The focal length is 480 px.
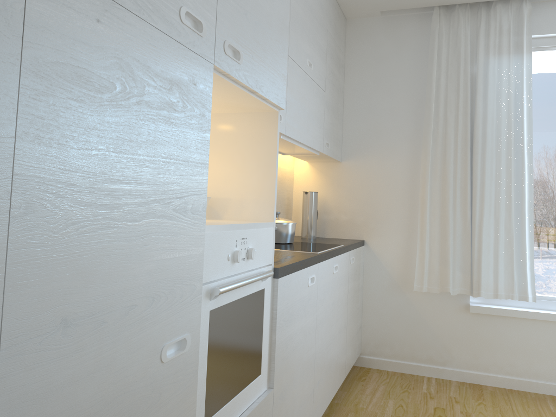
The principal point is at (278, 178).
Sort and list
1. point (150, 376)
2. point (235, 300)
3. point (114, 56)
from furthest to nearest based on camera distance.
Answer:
point (235, 300) → point (150, 376) → point (114, 56)

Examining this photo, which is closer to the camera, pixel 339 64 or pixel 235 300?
pixel 235 300

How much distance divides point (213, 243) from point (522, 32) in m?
3.02

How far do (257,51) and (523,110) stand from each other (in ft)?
8.17

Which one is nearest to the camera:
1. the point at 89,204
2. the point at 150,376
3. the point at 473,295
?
the point at 89,204

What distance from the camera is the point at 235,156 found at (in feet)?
6.16

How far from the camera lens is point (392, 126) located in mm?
3683

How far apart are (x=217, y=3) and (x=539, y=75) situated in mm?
2989

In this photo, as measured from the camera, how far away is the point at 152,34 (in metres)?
1.02

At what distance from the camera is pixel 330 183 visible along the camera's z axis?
3.81 metres

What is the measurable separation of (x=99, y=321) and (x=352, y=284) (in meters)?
2.57

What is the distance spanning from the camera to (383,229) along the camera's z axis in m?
3.65

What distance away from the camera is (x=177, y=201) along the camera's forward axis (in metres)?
1.12

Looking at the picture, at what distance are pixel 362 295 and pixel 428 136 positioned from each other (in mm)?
1285

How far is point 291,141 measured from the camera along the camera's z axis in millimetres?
2651

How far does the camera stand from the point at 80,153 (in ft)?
2.70

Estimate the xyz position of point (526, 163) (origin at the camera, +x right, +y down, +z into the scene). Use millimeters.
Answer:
(1721, -104, 3321)

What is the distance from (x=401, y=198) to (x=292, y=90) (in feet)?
4.89

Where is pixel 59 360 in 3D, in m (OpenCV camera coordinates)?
(-0.36, 0.30, 0.79)

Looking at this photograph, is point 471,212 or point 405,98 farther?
point 405,98

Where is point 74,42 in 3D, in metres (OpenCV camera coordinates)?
(-0.34, -0.23, 0.80)

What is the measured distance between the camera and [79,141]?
0.82m

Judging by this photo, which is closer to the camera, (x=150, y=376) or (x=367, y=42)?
(x=150, y=376)
